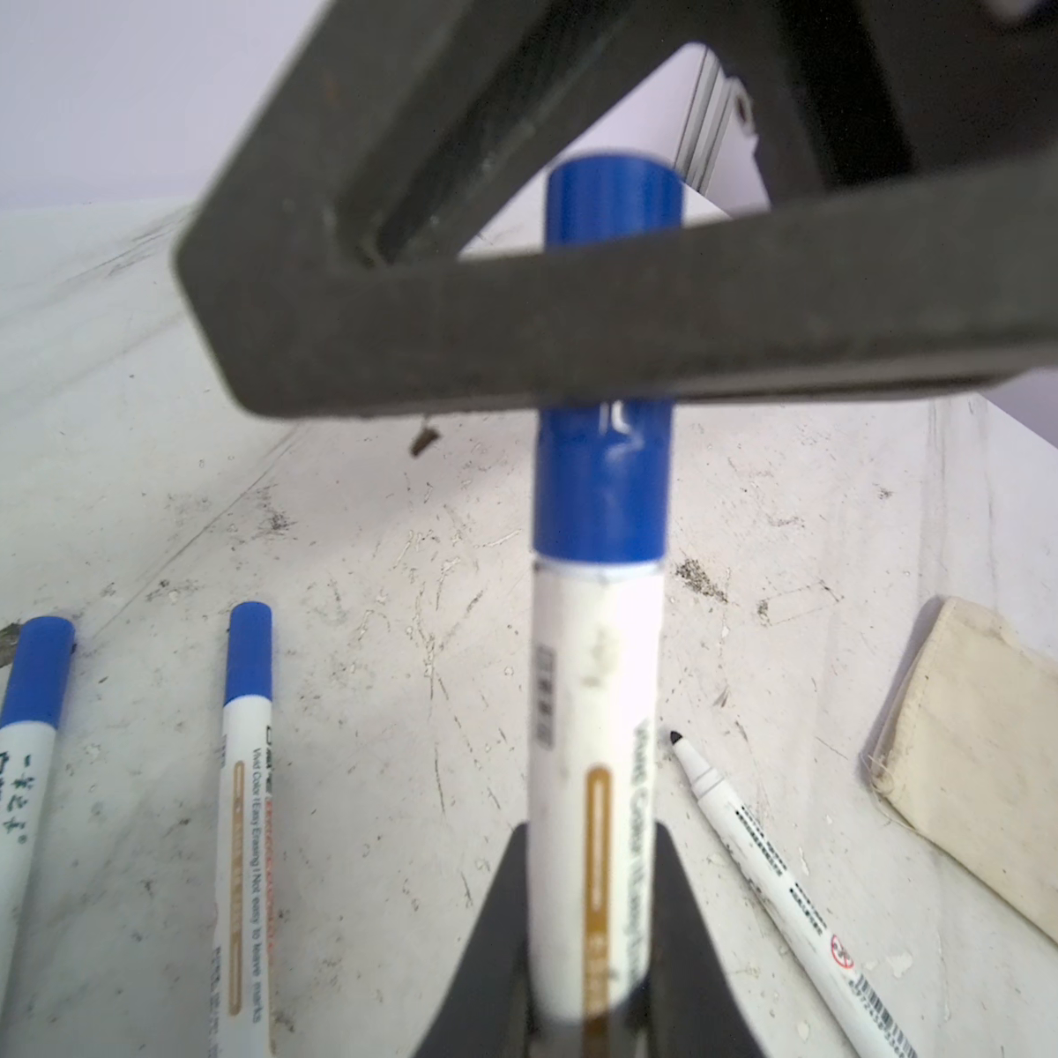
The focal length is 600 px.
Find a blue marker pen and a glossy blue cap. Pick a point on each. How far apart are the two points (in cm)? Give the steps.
Blue marker pen: pixel (611, 868), depth ~ 5.2 cm
Glossy blue cap: pixel (35, 692), depth ~ 17.8 cm
Gap in the image plane ~ 16.9 cm
Depth gap = 17.8 - 5.2 = 12.6 cm
Total distance = sqrt(gap in the image plane**2 + depth gap**2) = sqrt(16.9**2 + 12.6**2) = 21.1 cm
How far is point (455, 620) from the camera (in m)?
0.239
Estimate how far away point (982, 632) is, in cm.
29.0
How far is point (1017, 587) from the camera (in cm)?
33.5
